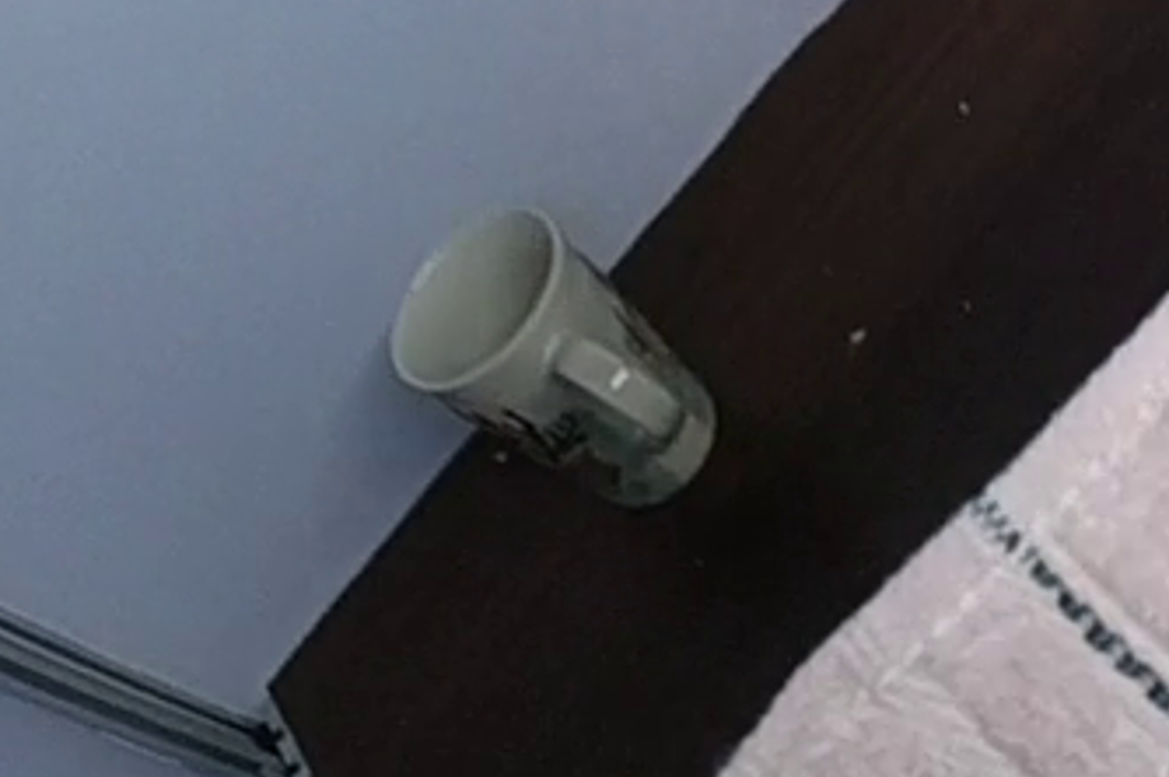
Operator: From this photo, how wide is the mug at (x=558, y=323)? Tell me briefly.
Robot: Something like 0.079 m.
